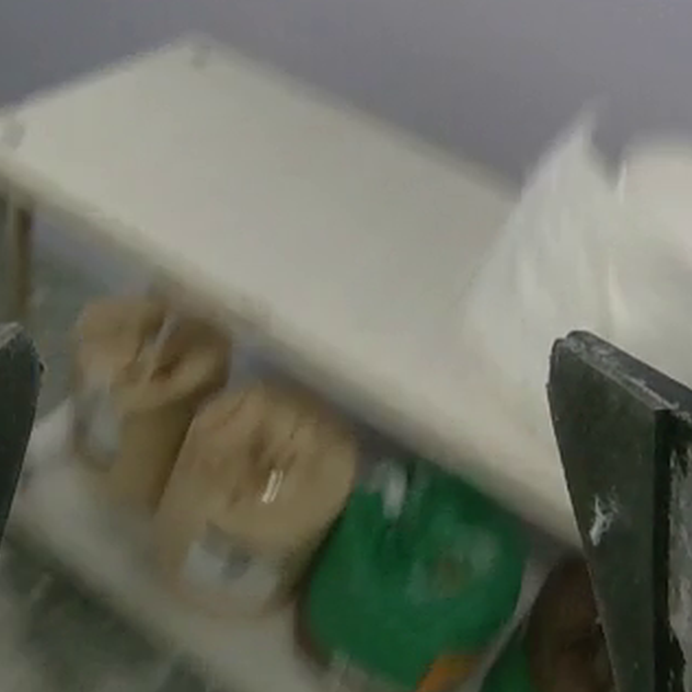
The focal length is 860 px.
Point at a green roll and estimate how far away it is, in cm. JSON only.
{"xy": [410, 596], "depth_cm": 45.8}
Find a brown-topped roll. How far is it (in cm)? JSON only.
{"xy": [147, 362], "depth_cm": 55.6}
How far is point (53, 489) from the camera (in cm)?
60.3
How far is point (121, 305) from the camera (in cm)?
59.4
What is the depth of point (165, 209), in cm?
42.0
